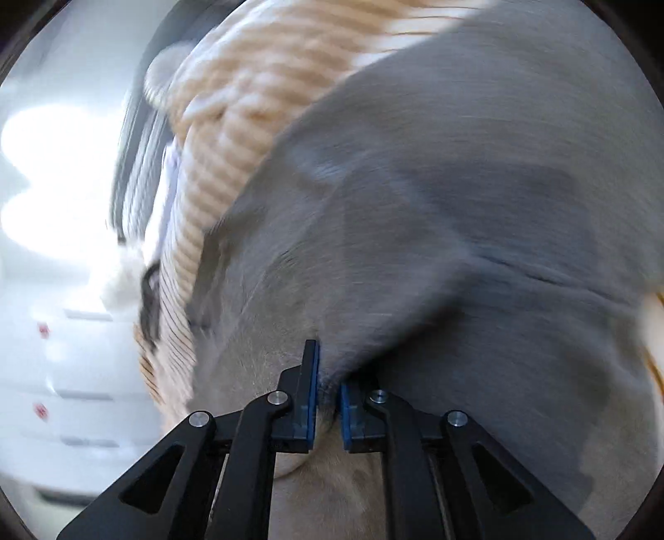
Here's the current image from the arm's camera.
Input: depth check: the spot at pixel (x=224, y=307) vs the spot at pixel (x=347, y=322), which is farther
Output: the spot at pixel (x=224, y=307)
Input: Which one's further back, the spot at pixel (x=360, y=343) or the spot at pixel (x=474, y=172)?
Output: the spot at pixel (x=360, y=343)
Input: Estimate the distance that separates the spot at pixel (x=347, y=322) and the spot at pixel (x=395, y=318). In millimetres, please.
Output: about 20 mm
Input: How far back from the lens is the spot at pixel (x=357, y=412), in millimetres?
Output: about 72 mm
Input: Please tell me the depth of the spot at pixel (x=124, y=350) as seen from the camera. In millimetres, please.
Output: about 1523 mm
